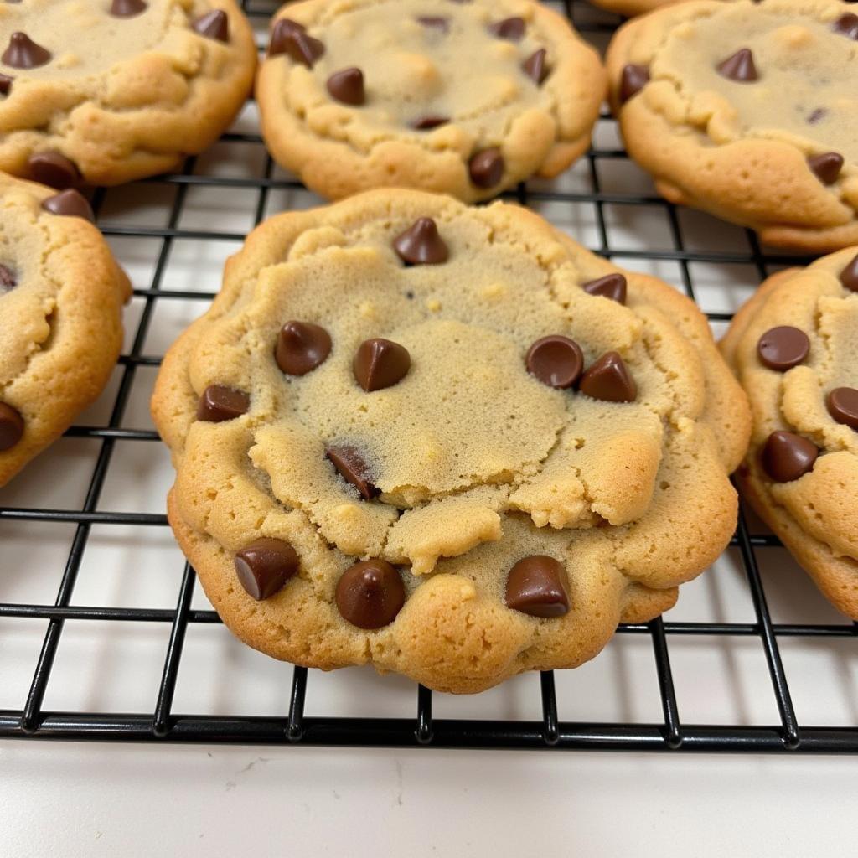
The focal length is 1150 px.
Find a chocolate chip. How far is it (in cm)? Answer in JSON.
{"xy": [369, 594], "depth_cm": 15.6}
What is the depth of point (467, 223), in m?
0.195
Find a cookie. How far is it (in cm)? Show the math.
Location: (443, 442)
Edges: (156, 421), (736, 460)
Size in the image = √((736 − 156)² + (460 − 421)²) = 581 px
Physical size ≈ 8.5 cm
Depth = focal length × physical size / size in the image = 1150 × 8.5 / 581 = 16.8 cm
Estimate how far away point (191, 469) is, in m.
0.166
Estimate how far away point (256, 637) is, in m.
0.160
